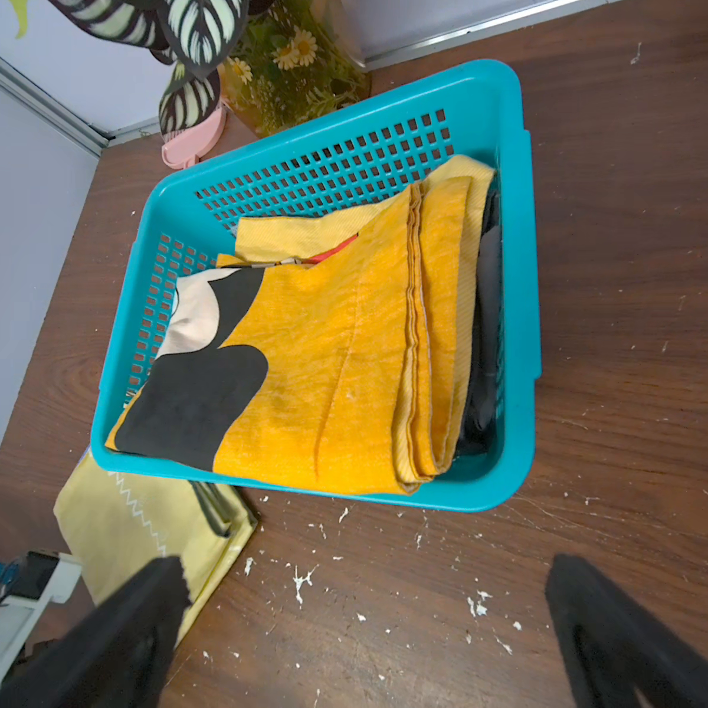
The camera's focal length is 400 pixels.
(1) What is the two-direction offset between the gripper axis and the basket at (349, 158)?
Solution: The alignment correction needed for the basket at (349, 158) in the gripper's frame is 0.5 centimeters right and 7.7 centimeters up.
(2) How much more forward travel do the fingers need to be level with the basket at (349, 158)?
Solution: Along the gripper's pointing direction, the basket at (349, 158) lies ahead of the fingertips by 29.1 centimeters.
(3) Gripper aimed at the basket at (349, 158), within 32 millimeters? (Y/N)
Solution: N.
